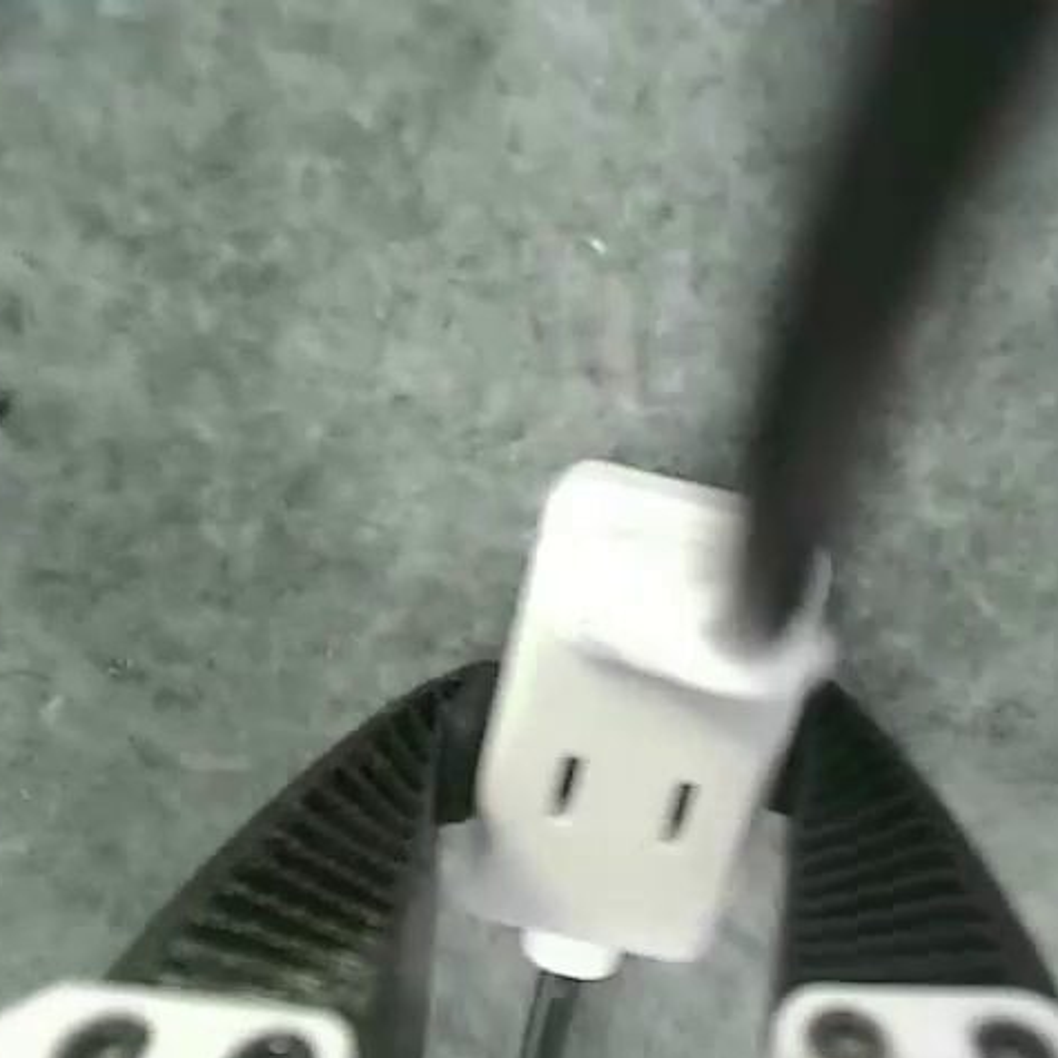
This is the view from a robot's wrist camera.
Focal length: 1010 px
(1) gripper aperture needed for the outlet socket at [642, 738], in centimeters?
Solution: 3.2
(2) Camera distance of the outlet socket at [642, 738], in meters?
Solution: 0.112
